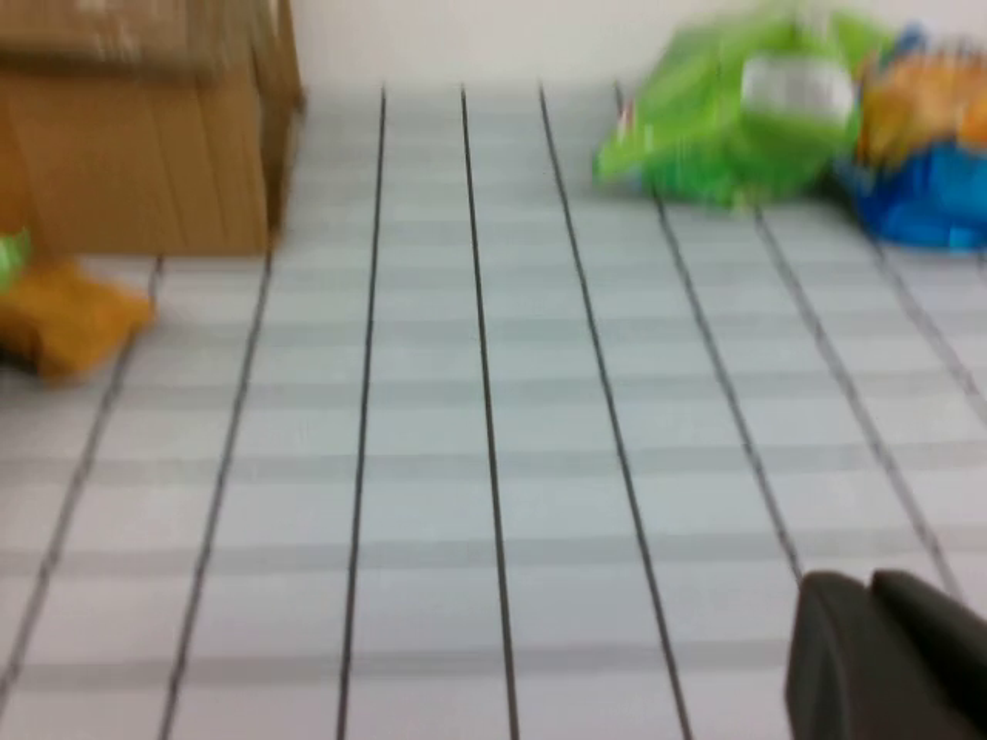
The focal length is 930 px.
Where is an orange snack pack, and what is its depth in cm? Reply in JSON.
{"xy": [70, 316], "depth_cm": 35.6}
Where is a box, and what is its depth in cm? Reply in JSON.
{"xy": [139, 139], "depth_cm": 37.7}
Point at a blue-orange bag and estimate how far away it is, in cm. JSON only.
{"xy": [926, 139], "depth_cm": 42.4}
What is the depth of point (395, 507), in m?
0.319
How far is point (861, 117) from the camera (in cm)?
45.2
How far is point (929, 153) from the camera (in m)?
0.426
